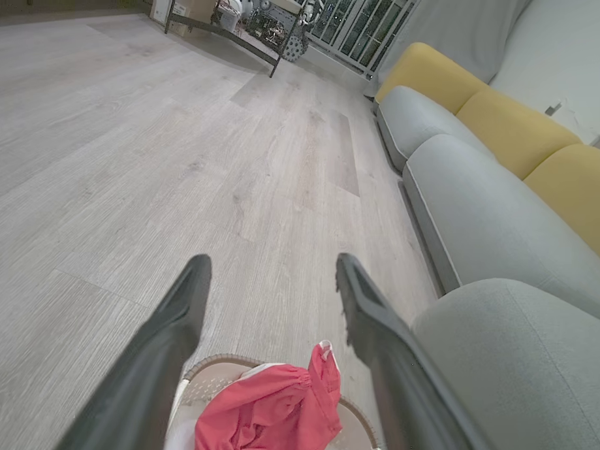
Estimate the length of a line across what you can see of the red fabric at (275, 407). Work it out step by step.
Physical size ≈ 18.2 cm
Endpoints: (205, 407), (335, 407)
Apparent size = 335 - 205 = 130 px
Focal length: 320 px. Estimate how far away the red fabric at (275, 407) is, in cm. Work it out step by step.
Depth = focal length × physical size / apparent size = 320 × 18.2 / 130 = 44.8 cm
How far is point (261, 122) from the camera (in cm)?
156.9
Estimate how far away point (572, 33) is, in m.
2.334
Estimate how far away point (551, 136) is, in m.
1.742
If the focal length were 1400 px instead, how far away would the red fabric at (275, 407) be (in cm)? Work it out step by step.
Depth = focal length × physical size / apparent size = 1400 × 18.2 / 130 = 196.0 cm
